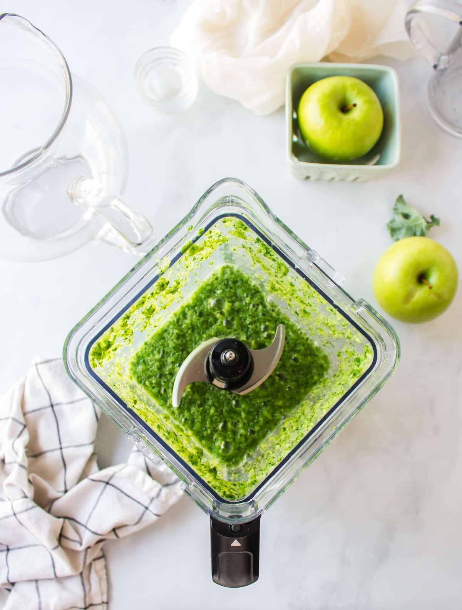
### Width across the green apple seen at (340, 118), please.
7.0 cm

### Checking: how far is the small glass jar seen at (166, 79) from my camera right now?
73.5 cm

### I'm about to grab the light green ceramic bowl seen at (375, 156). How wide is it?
9.7 cm

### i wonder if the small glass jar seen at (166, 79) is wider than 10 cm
nope

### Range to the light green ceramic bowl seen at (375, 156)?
72.0 cm

